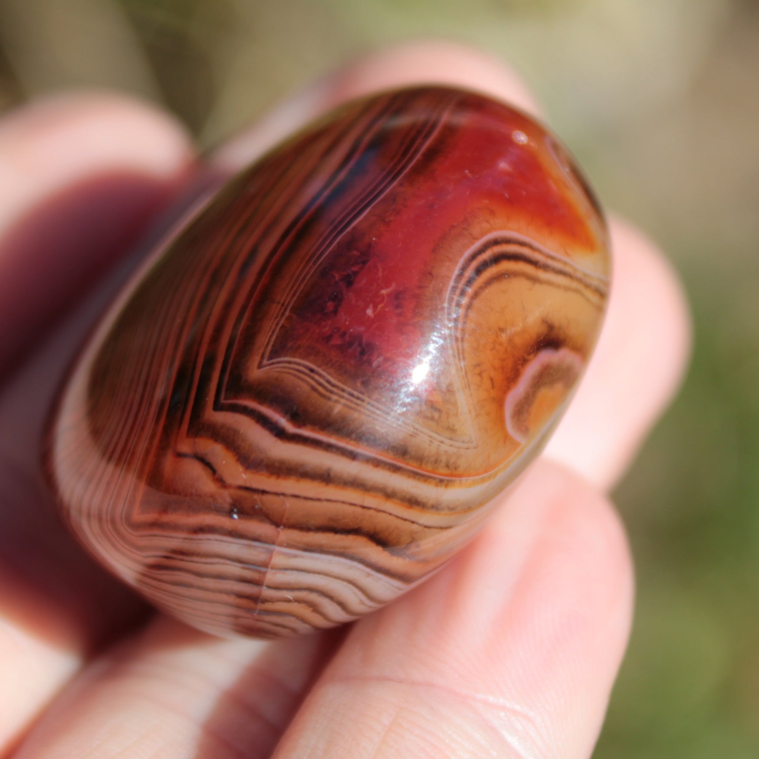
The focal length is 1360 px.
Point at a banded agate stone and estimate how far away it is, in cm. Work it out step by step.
Location: (336, 364)
Edges: (121, 575), (558, 145)
Size in pixels = sqrt((558 - 121)**2 + (575 - 145)**2) = 613 px
Real size ~ 3.8 cm
Distance = focal length * real size / size in pixels = 1360 * 3.8 / 613 = 8.4 cm
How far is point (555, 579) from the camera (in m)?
0.09
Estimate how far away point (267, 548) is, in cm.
8.2
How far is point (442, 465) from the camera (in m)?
0.08
